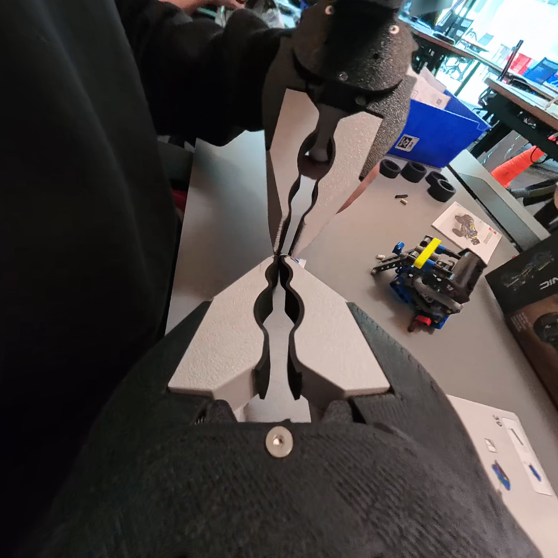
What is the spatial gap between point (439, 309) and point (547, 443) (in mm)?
155

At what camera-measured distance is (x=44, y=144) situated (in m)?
0.090

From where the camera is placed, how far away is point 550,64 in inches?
157.05

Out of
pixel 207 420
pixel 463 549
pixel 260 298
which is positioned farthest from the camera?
pixel 260 298

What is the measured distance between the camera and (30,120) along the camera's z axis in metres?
0.085

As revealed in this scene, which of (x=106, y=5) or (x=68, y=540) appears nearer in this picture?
(x=68, y=540)

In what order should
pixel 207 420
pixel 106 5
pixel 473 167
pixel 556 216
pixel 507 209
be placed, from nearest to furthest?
pixel 207 420
pixel 106 5
pixel 507 209
pixel 473 167
pixel 556 216

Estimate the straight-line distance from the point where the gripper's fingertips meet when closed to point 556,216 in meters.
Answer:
3.116

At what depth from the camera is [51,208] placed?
0.313 ft

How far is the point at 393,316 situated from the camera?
0.872 ft

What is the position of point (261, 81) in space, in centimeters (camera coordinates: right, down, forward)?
(-1.7, -18.4, 21.8)

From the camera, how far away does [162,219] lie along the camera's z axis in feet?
0.646

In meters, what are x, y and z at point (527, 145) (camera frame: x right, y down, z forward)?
(3.239, -1.736, 3.050)

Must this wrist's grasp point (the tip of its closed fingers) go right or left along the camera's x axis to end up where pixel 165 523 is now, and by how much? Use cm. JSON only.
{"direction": "left", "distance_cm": 1.9}

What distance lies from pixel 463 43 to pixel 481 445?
679.5 centimetres

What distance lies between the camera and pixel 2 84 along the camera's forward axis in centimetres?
7.8

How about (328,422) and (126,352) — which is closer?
(328,422)

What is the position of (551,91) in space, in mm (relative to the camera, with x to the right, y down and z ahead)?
(4309, -2970, 3706)

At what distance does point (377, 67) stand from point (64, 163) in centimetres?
17.5

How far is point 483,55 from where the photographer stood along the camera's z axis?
4274 mm

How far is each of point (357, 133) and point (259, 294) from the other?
0.121 meters

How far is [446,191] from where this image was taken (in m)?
0.447

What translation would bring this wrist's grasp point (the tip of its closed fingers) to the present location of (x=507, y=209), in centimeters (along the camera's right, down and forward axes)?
(52.4, -14.5, 38.4)

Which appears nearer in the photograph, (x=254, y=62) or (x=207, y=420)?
(x=207, y=420)

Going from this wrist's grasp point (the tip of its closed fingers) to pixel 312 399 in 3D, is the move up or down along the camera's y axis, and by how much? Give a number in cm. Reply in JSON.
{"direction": "down", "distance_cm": 5.2}

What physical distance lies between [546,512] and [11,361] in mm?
359

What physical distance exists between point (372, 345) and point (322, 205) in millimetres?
96
